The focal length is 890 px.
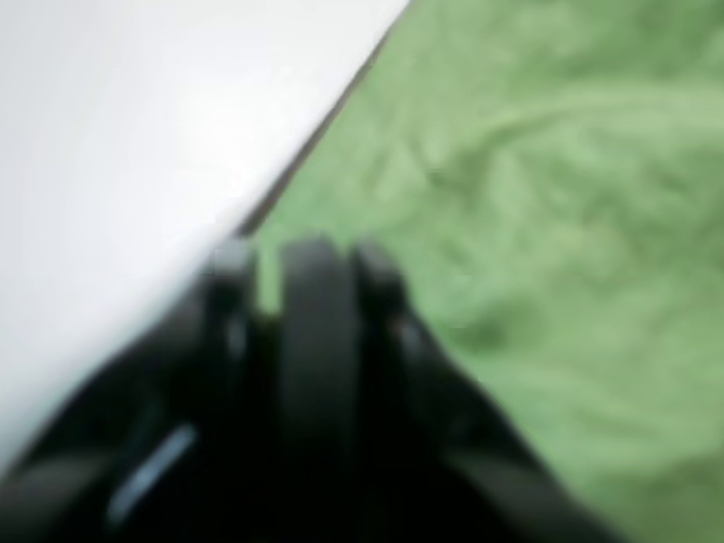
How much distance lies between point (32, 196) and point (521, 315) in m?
0.137

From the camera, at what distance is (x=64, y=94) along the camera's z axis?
0.217 meters

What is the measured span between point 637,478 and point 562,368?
3.7 cm

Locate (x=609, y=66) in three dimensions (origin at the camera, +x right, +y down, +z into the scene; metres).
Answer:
(0.082, -0.068, 0.317)

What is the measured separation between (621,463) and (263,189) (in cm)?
12.5

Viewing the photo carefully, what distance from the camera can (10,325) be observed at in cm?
19.2

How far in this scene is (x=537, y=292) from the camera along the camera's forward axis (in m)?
0.264

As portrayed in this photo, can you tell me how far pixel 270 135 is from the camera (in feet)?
0.793

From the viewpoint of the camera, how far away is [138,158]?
0.221 meters

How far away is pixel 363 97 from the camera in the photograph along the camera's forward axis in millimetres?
260

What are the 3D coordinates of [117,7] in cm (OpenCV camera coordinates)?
(-6.3, -6.8, 23.2)

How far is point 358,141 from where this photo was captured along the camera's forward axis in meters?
0.254

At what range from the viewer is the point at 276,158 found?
0.790 feet

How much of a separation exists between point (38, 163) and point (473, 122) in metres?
0.130

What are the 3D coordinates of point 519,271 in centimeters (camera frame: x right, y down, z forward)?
(4.4, 0.1, 26.3)

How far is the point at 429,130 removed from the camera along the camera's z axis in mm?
266
